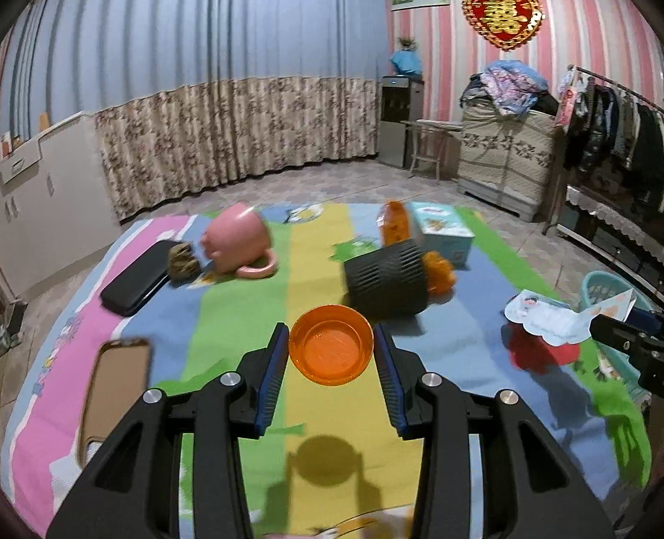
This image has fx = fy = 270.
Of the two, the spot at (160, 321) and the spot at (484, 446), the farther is the spot at (160, 321).
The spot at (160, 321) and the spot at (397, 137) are 286.4 centimeters apart.
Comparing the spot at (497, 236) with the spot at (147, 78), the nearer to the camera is the spot at (497, 236).
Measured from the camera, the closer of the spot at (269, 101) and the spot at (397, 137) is the spot at (269, 101).
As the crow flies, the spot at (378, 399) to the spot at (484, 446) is 14.4 centimeters.
